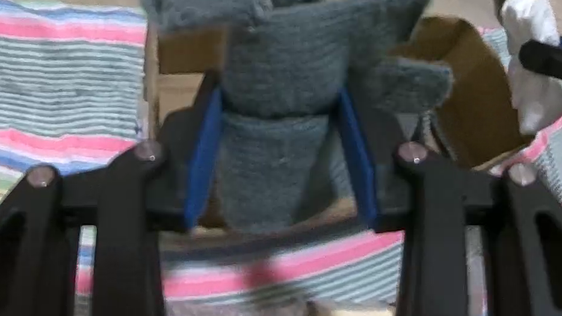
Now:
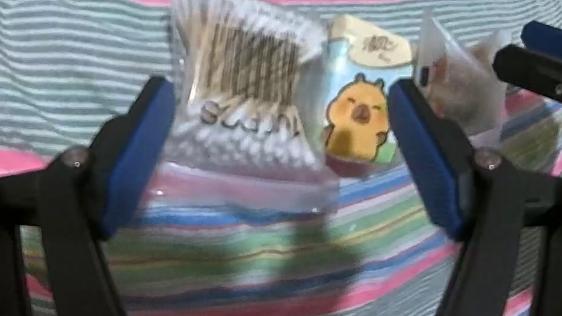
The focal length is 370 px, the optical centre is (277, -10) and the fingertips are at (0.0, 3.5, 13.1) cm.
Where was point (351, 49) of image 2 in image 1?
out of view
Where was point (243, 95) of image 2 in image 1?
out of view
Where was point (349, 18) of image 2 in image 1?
[334, 311]
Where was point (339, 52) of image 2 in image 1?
out of view
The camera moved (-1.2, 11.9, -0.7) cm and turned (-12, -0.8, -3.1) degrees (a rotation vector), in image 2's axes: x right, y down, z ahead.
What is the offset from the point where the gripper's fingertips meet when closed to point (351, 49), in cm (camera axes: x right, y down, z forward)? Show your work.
In image 1: out of view, so can't triangulate
Depth by eye ≈ 16.1 cm
Right of the camera = (x - centre x) × depth / focal length = (351 - 277) × 16.1 / 370 = 3.2 cm
Down from the camera = (y - centre y) × depth / focal length = (49 - (-10)) × 16.1 / 370 = 2.6 cm
Offset = (right, down, depth) - fingertips = (3.2, 2.6, 16.1) - (0.0, 3.5, 13.1) = (3.2, -0.9, 3.0) cm
Is that point where the fingertips would close? no
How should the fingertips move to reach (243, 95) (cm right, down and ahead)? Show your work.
In image 1: out of view, so can't triangulate
Depth by eye ≈ 12.8 cm
Right of the camera = (x - centre x) × depth / focal length = (243 - 277) × 12.8 / 370 = -1.2 cm
Down from the camera = (y - centre y) × depth / focal length = (95 - (-10)) × 12.8 / 370 = 3.6 cm
Offset = (right, down, depth) - fingertips = (-1.2, 3.6, 12.8) - (0.0, 3.5, 13.1) = (-1.2, 0.1, -0.3) cm
Is that point where the fingertips would close? yes
